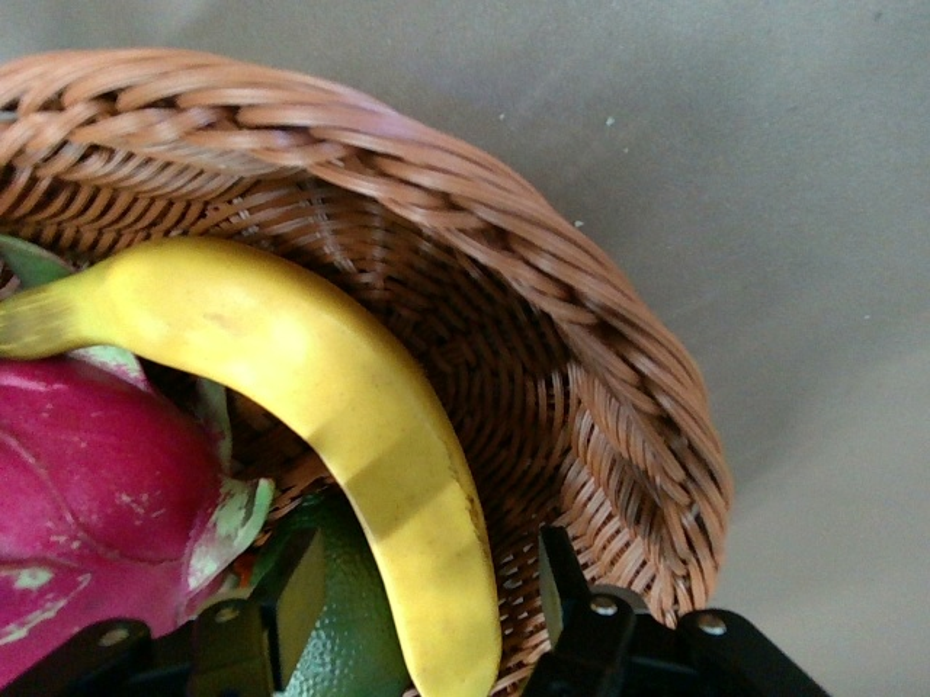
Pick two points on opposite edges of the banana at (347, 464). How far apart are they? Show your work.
True size ≈ 14.2 cm
Endpoints: (98, 265), (494, 582)
Size in the image = √((494 - 98)² + (582 - 265)²) = 507 px
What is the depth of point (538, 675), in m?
0.086
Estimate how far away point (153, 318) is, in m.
0.138
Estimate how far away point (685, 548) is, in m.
0.139
